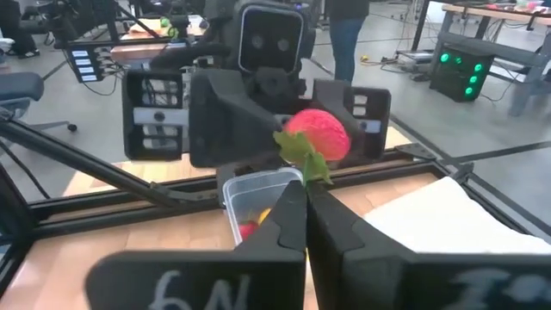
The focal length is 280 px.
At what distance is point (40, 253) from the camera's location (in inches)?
16.12

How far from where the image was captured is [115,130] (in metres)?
2.27

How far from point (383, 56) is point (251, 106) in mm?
4398

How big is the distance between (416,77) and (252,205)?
3654 millimetres

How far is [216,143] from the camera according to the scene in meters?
0.17

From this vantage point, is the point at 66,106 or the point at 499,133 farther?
the point at 66,106

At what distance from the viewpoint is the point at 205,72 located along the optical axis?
0.16 m

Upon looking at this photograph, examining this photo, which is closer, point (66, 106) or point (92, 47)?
point (92, 47)

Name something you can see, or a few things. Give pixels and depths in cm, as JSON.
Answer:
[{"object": "tupperware", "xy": [250, 182], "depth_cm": 42.9}, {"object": "strawberry", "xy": [318, 135], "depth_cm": 10.6}]

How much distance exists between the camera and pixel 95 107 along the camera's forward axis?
2636 mm

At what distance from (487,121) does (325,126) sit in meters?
3.16

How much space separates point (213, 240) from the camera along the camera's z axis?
428 mm

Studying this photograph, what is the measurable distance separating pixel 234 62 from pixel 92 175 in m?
0.31

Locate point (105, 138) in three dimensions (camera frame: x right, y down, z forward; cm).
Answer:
(-132.9, -11.9, 215.8)

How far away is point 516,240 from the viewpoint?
36.0 cm

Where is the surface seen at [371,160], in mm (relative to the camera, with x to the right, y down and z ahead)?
(73, 5, 218)

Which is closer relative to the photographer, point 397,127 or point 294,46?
point 294,46

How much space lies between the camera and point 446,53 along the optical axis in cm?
301.0
